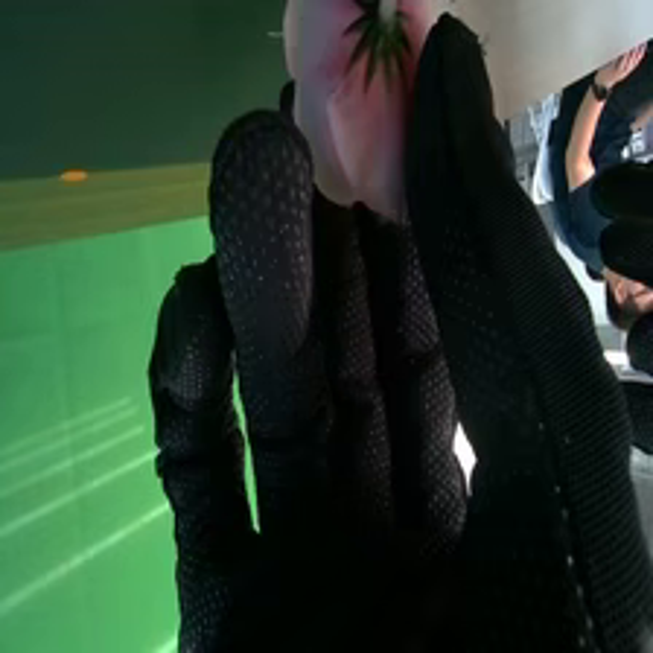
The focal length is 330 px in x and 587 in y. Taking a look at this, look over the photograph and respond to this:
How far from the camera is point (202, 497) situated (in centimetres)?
9.5

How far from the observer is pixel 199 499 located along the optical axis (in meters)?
0.09

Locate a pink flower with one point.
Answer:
(327, 94)
